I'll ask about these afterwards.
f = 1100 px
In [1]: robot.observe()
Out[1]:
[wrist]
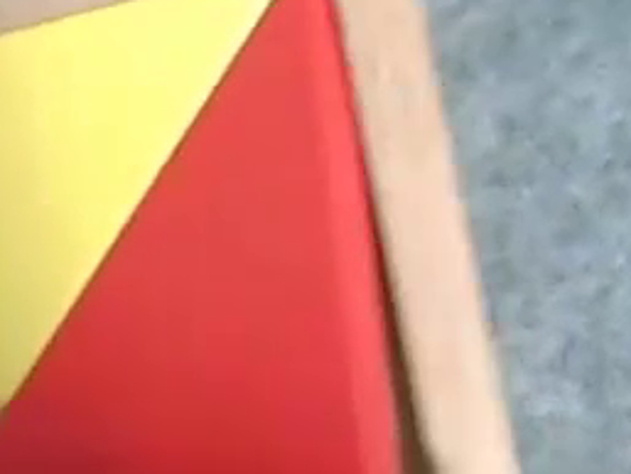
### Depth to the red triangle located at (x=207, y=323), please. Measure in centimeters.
14.0

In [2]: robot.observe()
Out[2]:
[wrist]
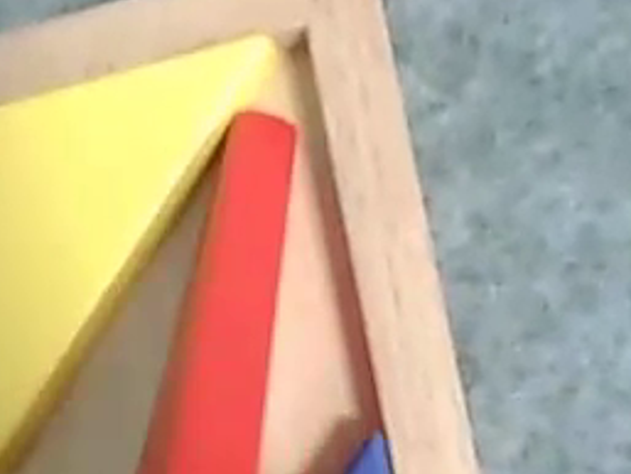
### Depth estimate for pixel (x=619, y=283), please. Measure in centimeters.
14.4

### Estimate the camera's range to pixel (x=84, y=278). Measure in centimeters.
14.6

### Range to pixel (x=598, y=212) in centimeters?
14.6

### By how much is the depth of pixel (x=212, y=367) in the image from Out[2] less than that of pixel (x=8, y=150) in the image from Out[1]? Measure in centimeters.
2.9

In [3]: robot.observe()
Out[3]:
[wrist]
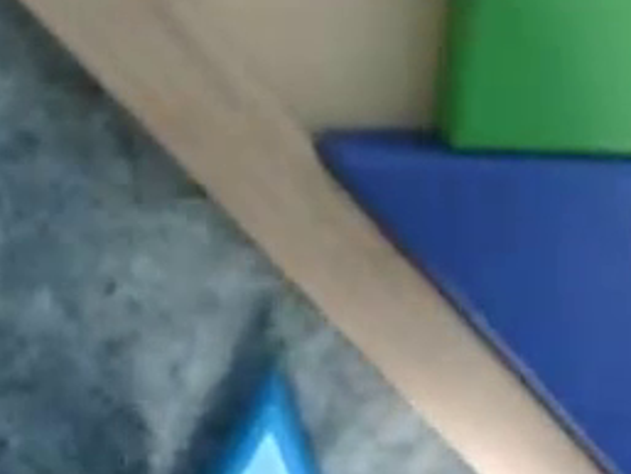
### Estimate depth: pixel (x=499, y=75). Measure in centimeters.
9.7

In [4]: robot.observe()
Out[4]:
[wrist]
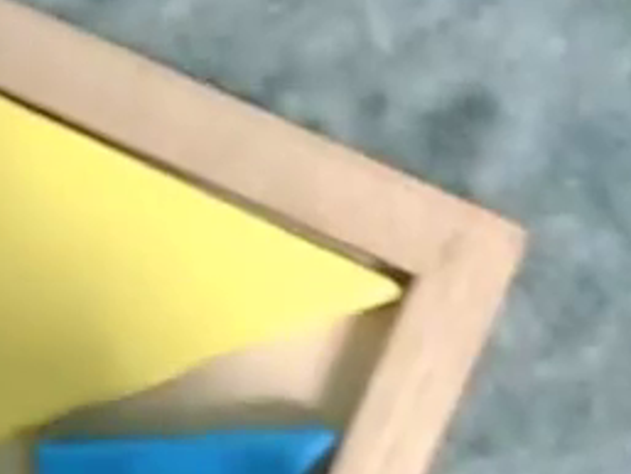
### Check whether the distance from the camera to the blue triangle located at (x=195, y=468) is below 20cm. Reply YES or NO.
YES

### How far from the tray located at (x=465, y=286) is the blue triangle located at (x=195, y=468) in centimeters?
3.8

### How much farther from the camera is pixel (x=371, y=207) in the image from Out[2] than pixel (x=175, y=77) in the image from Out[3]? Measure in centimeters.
5.0

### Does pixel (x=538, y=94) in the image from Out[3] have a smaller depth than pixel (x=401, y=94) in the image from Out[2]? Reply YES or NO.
YES

